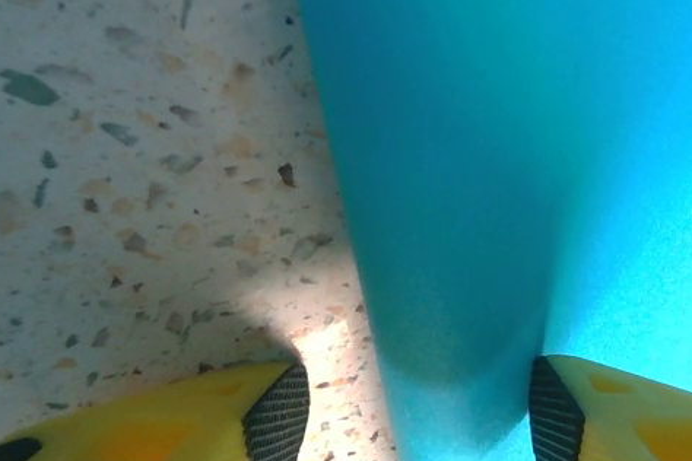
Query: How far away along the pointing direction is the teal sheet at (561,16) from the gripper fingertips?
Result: 0.4 in
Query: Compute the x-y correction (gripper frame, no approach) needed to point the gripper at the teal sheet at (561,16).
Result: right by 0.8 in, up by 2.2 in
